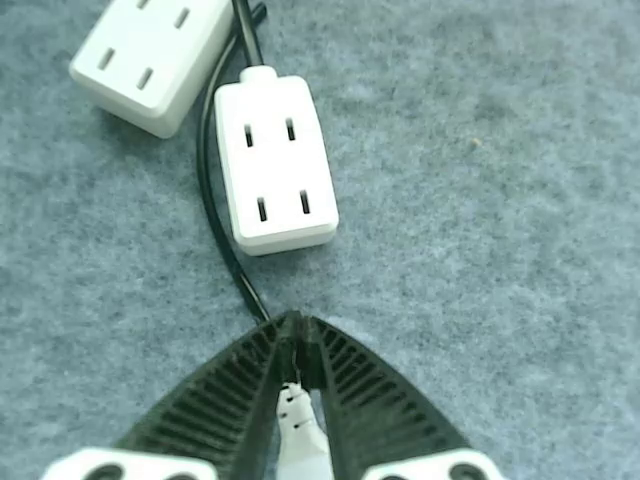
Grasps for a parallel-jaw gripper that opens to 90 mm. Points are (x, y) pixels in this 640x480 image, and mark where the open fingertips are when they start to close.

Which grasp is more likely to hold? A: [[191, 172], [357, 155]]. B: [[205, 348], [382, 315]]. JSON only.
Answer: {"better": "A", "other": "misses"}

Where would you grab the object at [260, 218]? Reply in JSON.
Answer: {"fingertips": [[190, 178], [355, 150]]}

